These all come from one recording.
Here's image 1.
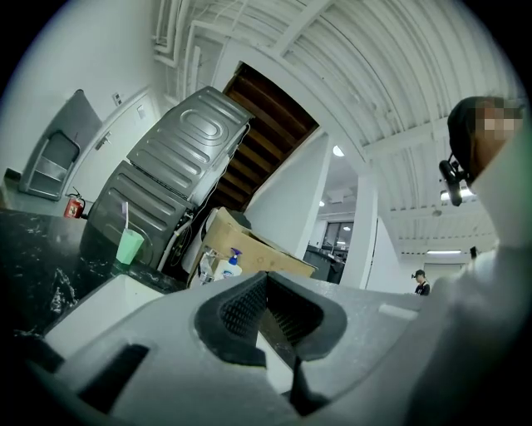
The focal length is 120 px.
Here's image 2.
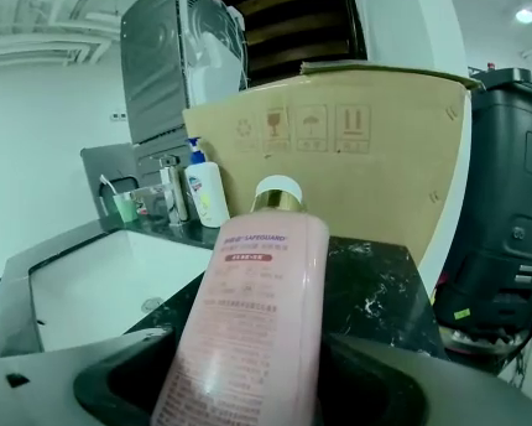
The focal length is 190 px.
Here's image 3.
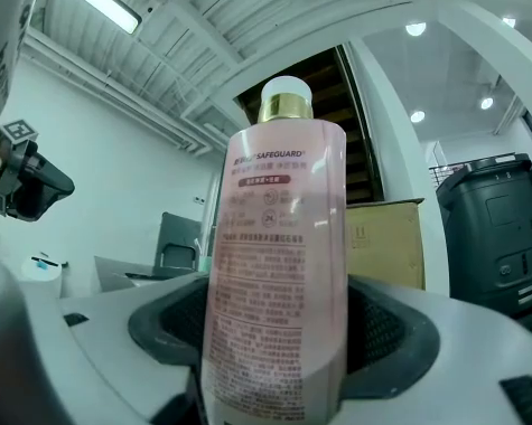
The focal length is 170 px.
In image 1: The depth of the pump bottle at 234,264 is 45 centimeters.
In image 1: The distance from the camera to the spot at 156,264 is 52 centimeters.
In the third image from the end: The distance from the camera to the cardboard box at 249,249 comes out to 51 centimeters.
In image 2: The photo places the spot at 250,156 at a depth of 36 centimeters.
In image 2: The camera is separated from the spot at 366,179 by 29 centimeters.
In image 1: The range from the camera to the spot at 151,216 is 53 centimeters.
